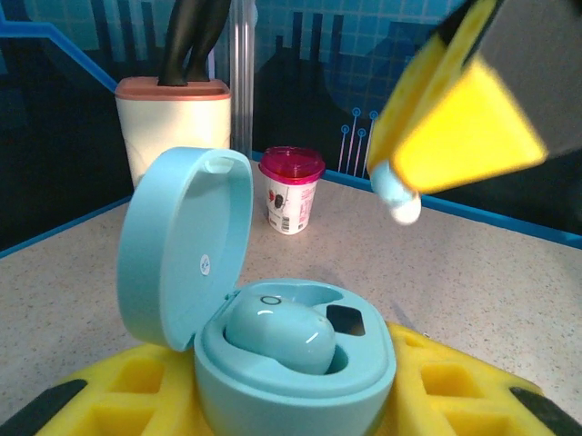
I wonder if the spot at (518, 316) is further away from the camera than the open charging case @ (296, 407). Reply YES or NO.
Answer:
YES
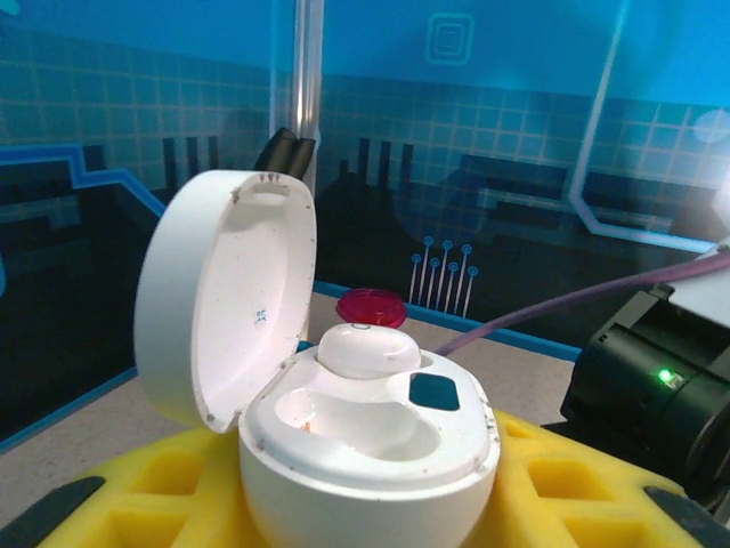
I wonder if the spot at (676, 377) is further away from the camera than the spot at (152, 462). Reply YES or NO.
Answer:
YES
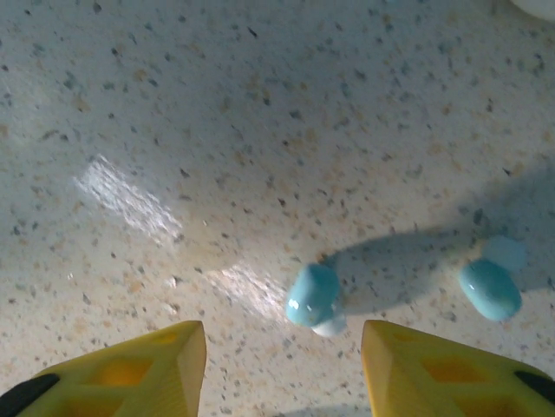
I wonder if the spot at (42, 325) is further away from the camera than the speckled tabletop @ (259, 130). Reply YES or NO.
Answer:
YES
